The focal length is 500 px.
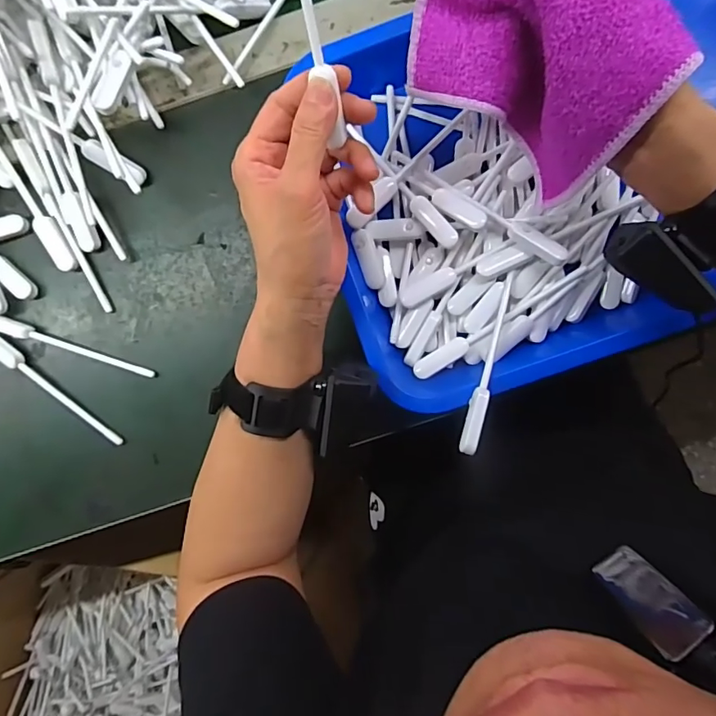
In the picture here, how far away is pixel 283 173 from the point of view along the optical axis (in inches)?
10.69

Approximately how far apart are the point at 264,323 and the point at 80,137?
0.724 ft

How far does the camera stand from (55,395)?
1.397 feet

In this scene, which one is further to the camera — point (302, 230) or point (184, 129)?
point (184, 129)

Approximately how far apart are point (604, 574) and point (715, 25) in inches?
15.89

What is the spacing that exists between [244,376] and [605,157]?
25.2cm

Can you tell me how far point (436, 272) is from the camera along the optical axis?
36.1cm

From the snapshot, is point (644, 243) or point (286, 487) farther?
point (286, 487)

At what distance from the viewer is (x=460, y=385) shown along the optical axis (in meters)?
0.358

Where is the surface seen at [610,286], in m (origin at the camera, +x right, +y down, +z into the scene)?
(0.194, -0.055, 0.360)

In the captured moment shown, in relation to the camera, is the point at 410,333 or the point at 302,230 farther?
the point at 410,333

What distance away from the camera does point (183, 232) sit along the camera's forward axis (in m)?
0.409

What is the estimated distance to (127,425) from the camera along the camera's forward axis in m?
0.423

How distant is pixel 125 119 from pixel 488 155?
28.9 centimetres

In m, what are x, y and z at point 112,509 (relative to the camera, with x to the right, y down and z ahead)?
(-0.195, 0.121, 0.427)

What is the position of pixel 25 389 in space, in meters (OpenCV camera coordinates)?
(-0.264, 0.023, 0.428)

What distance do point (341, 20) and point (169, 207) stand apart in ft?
0.661

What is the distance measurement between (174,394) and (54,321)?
114 millimetres

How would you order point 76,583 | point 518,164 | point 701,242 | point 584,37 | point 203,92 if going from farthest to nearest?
point 76,583, point 203,92, point 518,164, point 701,242, point 584,37

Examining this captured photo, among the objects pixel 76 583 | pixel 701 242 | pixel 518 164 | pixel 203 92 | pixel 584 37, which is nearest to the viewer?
pixel 584 37

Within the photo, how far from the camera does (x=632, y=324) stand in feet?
1.143

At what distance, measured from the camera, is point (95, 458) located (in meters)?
0.423

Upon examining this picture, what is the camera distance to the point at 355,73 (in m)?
0.370
